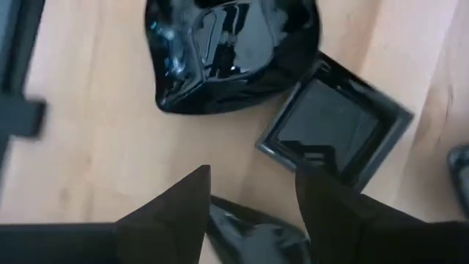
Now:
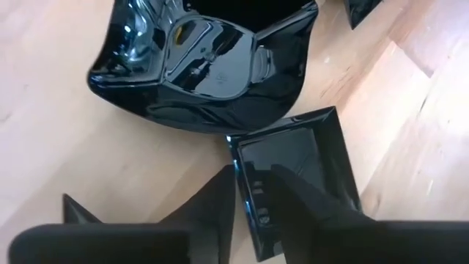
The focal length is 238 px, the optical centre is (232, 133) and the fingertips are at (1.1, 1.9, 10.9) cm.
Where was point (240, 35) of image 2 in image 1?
[247, 7]
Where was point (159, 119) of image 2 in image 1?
[217, 110]
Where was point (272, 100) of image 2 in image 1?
[297, 52]
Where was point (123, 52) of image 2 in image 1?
[171, 68]
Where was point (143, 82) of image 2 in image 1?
[193, 88]
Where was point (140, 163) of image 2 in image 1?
[217, 146]
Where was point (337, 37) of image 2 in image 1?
out of view
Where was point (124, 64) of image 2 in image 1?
[176, 77]
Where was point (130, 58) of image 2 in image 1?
[177, 70]
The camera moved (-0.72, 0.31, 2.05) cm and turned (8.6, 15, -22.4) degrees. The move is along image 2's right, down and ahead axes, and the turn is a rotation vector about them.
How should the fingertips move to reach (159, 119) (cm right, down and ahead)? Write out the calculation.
Match in image 1: (217, 110)
Lens distortion: small
With the camera's turn undone = (217, 110) rotated by (-8.6, -15, 22.4) degrees = (157, 128)
Disparity in y = 128 - 119 = 9 px, too small to triangulate
Depth by eye ≈ 9.5 cm
Right of the camera = (x - centre x) * depth / focal length = (159 - 232) * 9.5 / 238 = -2.9 cm
Down from the camera = (y - centre y) * depth / focal length = (119 - 133) * 9.5 / 238 = -0.6 cm
From the fingertips = (right, down, depth) - fingertips = (-2.9, -0.6, 9.5) - (1.1, 1.9, 10.9) = (-4.0, -2.5, -1.4) cm
Would the fingertips close on that exact spot? no
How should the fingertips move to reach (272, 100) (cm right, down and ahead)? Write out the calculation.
Match in image 1: (297, 52)
Lens distortion: small
With the camera's turn undone = (297, 52) rotated by (-8.6, -15, 22.4) degrees = (251, 109)
Disparity in x = 251 - 272 = -21 px
Pixels from centre = 251 - 232 = 19 px
Depth = (focal length * move right - pixels from centre * move ahead) / disparity = (238 * (-0.72) - 19 * 2.05) / (-21) = (-171.36 - 38.95) / (-21) = -210.31 / (-21) = 10.0 cm
Right of the camera = (x - centre x) * depth / focal length = (272 - 232) * 10.0 / 238 = 1.7 cm
Down from the camera = (y - centre y) * depth / focal length = (100 - 133) * 10.0 / 238 = -1.4 cm
From the fingertips = (right, down, depth) - fingertips = (1.7, -1.4, 10.0) - (1.1, 1.9, 10.9) = (0.6, -3.3, -0.9) cm
Would the fingertips close on that exact spot? no
